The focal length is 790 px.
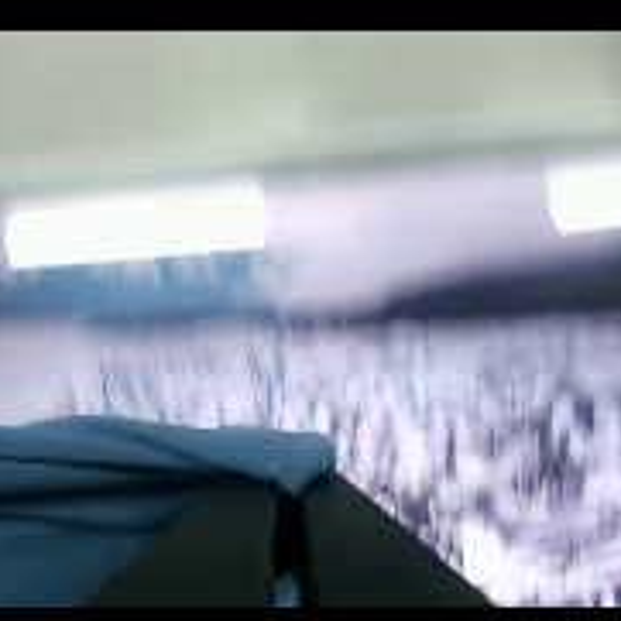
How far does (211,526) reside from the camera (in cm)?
11.9

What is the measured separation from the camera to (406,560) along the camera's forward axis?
11.1 cm

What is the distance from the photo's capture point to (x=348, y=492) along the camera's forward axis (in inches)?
5.48

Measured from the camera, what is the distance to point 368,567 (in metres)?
0.107

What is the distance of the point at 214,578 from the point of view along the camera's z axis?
0.101 m
